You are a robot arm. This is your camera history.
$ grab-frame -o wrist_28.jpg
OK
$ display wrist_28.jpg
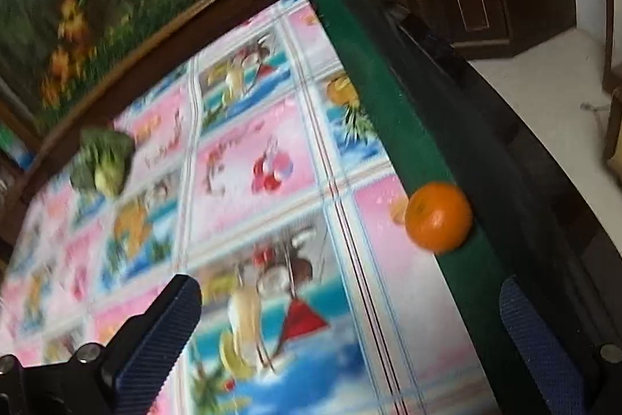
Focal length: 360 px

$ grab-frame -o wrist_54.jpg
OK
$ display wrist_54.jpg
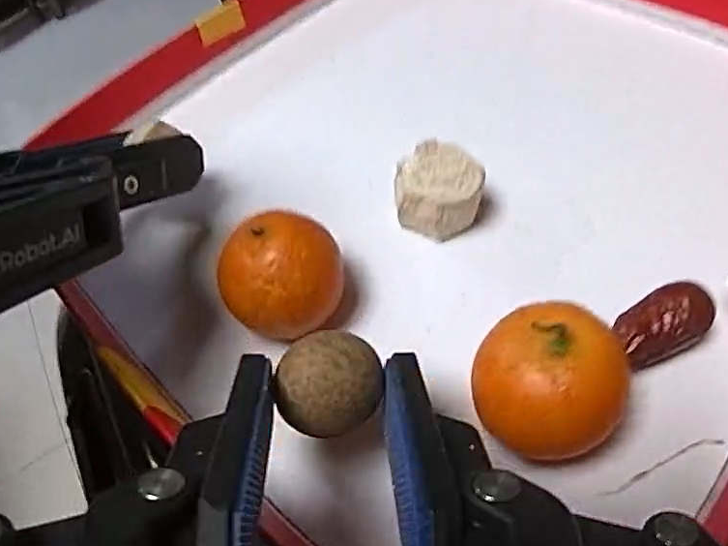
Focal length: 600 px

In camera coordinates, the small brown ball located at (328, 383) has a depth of 11.3 centimetres.
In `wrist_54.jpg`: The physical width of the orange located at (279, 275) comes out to 3.3 centimetres.
